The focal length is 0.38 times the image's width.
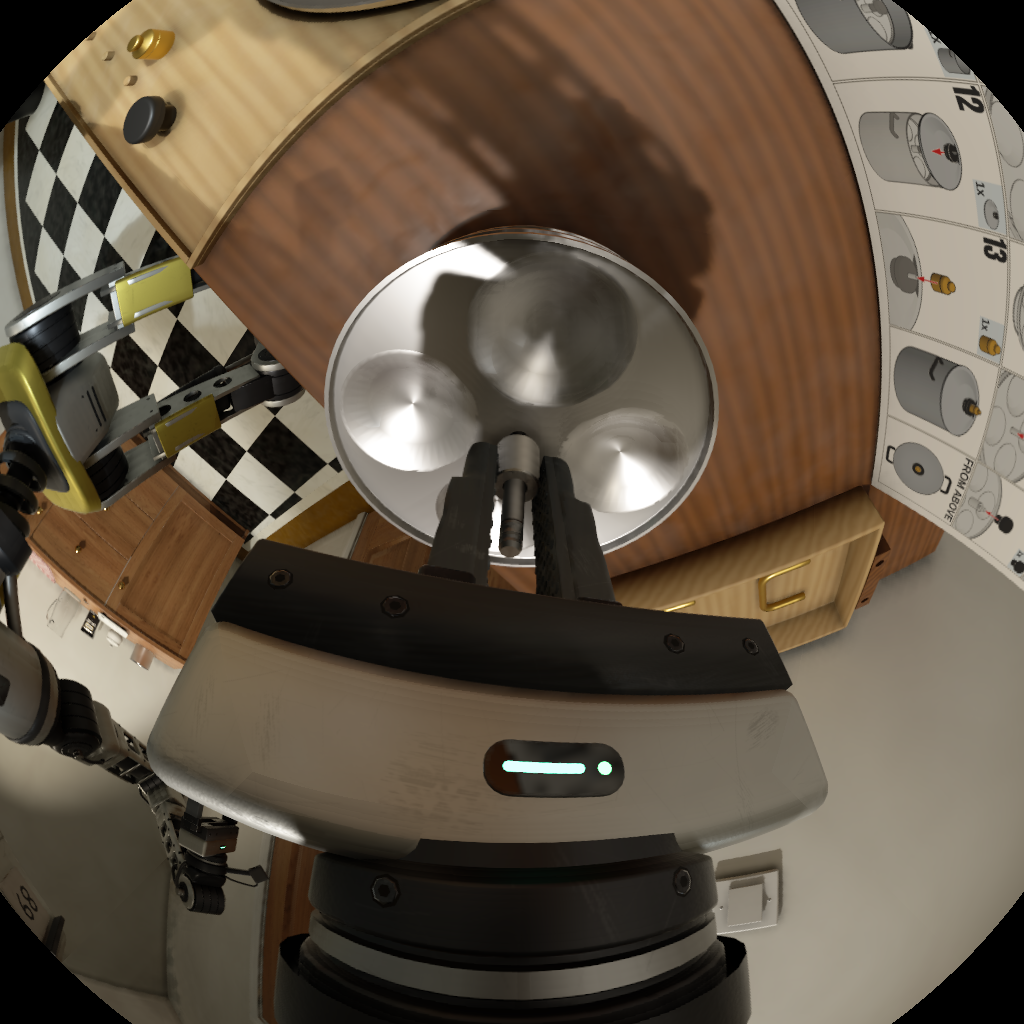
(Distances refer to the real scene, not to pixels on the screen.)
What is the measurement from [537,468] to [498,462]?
0.015 meters

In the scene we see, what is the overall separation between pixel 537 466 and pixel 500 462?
0.014 meters

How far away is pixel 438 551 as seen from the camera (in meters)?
0.090

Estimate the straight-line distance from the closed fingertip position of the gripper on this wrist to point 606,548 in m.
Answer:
0.082

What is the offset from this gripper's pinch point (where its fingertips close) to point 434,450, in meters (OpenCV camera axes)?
(-0.037, -0.012, 0.021)

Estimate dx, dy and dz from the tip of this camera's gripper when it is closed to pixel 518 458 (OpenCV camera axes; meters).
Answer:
(0.001, -0.004, -0.011)

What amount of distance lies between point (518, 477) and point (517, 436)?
0.068 ft

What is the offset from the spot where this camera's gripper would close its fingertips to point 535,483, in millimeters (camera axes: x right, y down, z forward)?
(7, 6, -11)

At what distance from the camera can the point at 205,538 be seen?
1452 mm

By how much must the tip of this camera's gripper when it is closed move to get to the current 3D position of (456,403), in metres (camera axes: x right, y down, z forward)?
(-0.025, -0.030, 0.004)

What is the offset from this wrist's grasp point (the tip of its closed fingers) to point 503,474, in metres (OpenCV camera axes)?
(-0.004, 0.003, -0.014)

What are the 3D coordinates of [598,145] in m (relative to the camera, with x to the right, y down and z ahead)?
(0.042, -0.178, 0.123)

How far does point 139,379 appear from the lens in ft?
3.337

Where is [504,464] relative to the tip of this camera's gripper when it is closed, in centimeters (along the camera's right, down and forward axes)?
(-0.4, -0.1, -1.2)

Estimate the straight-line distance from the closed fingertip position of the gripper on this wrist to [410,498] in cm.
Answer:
6.6

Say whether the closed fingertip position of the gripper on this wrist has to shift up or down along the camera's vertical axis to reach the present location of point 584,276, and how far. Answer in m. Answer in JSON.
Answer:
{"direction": "up", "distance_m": 0.064}

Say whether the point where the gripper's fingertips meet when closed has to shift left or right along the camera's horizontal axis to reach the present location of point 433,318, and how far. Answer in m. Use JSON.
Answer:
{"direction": "left", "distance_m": 0.029}

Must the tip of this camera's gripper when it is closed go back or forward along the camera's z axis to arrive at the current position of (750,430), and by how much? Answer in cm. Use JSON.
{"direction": "forward", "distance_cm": 8.6}

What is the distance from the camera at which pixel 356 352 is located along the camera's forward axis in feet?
0.436

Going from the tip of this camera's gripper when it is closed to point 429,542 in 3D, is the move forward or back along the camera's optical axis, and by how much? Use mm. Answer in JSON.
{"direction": "forward", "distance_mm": 57}
